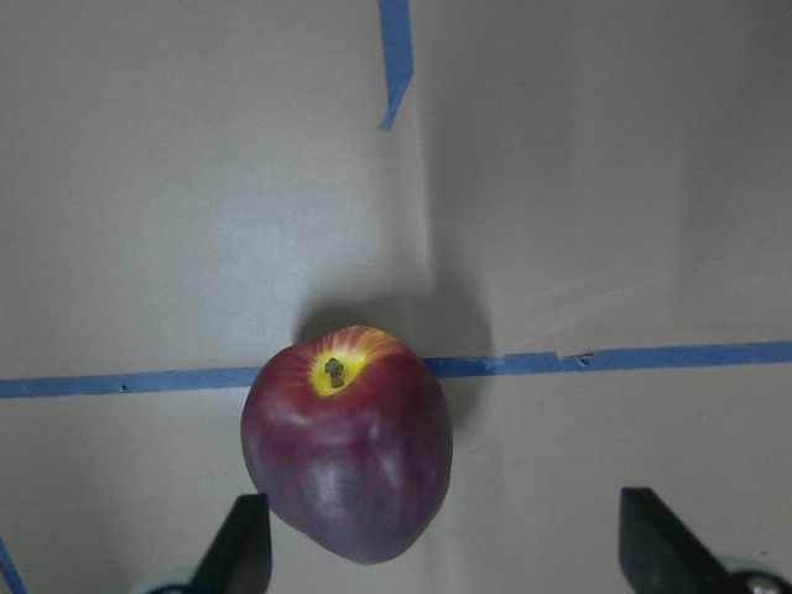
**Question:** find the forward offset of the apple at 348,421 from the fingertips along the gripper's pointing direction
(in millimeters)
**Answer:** 25 millimeters

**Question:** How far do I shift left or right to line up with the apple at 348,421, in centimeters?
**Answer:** Left: 2.8 centimeters

